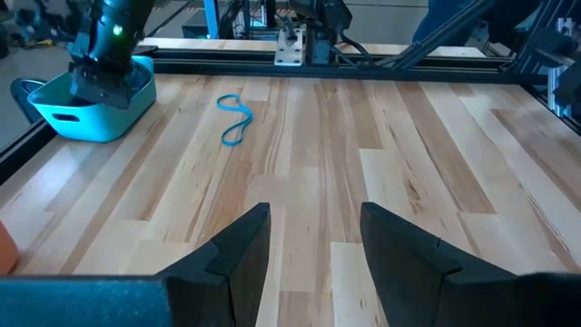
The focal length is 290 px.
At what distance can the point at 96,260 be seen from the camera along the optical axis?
0.26 m

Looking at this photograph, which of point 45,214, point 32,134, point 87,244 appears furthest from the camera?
point 32,134

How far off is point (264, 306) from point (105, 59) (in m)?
0.31

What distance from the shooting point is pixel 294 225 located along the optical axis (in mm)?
289

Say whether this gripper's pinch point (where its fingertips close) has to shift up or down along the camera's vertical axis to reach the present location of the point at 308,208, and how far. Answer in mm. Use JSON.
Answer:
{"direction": "down", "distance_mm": 25}

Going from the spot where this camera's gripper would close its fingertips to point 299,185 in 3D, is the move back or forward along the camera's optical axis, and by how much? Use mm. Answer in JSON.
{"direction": "forward", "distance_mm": 220}

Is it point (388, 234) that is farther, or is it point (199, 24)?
point (199, 24)

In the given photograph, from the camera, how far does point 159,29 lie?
311.4 cm

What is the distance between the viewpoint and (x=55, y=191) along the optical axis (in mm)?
319

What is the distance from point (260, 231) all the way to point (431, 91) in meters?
0.51

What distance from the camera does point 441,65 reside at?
54.8 cm

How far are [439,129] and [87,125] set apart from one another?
0.46m

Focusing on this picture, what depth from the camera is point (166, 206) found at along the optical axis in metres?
0.30

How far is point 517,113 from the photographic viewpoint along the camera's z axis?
1.472 feet

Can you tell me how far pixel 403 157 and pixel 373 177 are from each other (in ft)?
0.19

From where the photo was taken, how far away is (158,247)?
26.9 centimetres

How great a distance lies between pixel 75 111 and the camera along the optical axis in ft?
1.11

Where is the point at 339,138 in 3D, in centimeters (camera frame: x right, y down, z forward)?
(6.4, -3.7, 39.7)

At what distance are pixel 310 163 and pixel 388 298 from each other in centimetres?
27.8

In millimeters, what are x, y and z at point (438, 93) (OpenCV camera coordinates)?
(247, -124, 496)

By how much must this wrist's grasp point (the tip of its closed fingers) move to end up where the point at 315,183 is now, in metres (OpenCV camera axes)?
(0.016, 0.000, 0.224)

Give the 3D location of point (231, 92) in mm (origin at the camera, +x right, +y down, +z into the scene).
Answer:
(-102, -123, 490)

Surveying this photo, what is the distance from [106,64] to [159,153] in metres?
0.12

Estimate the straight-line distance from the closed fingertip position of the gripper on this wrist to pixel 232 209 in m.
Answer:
0.21

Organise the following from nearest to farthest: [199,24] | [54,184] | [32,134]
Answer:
[54,184]
[32,134]
[199,24]

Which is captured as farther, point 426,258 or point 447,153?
point 447,153

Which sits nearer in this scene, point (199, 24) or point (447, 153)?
point (447, 153)
